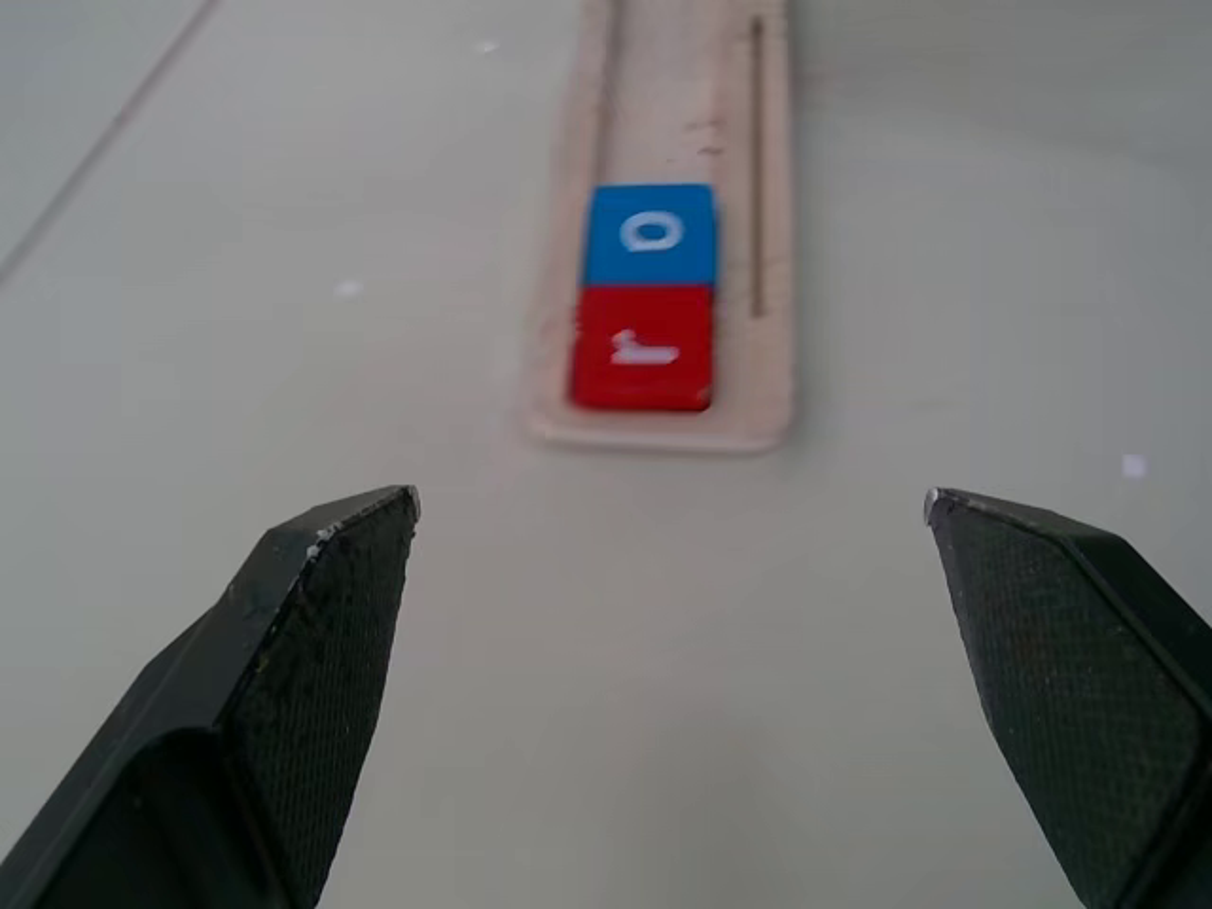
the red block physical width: 1.2 in
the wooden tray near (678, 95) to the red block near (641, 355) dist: 3.4 in
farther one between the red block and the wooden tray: The wooden tray
